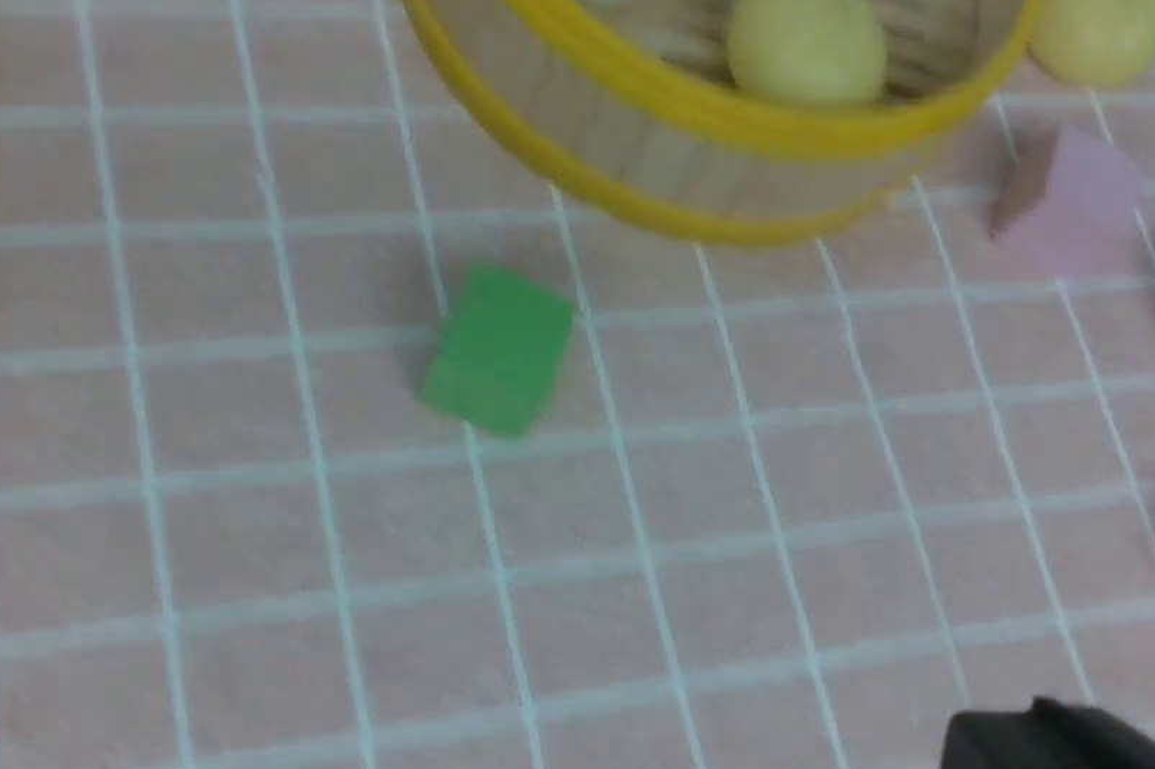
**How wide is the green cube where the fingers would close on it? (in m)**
0.039 meters

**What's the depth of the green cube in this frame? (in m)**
0.392 meters

